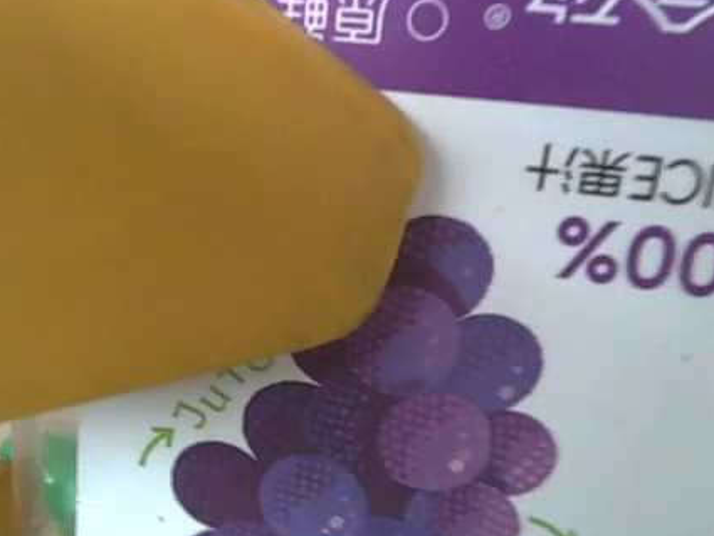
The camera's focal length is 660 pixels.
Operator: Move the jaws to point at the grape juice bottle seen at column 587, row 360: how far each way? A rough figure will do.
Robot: right by 2 cm; up by 4 cm
